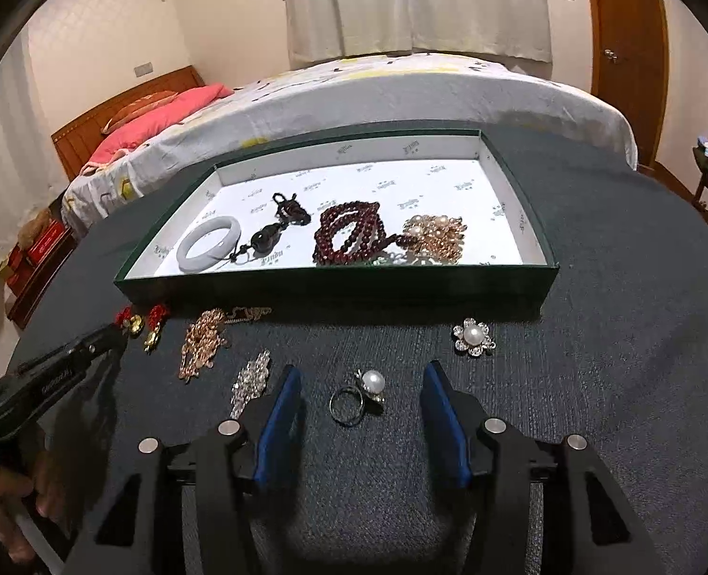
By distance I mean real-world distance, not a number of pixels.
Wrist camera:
Prompt: how far away is the spot at pixel (589,368) from the spot at pixel (392,313)
Response: Around 118 millimeters.

Prompt: How much distance separates the camera from the spot at pixel (249,212)?
Response: Around 276 millimeters.

Prompt: does the spot at pixel (526,285) sit closer to the lens than the spot at pixel (441,415) does
Answer yes or no.
Response: No.

Prompt: How far off is the spot at pixel (589,368) from whoever took this picture?
Response: Around 112 millimeters.

Prompt: Estimate depth: the spot at pixel (334,138).
Response: Around 292 millimeters.

Prompt: Of the spot at pixel (289,136) and the spot at pixel (392,313), which is a longer way from the camera?
Response: The spot at pixel (289,136).

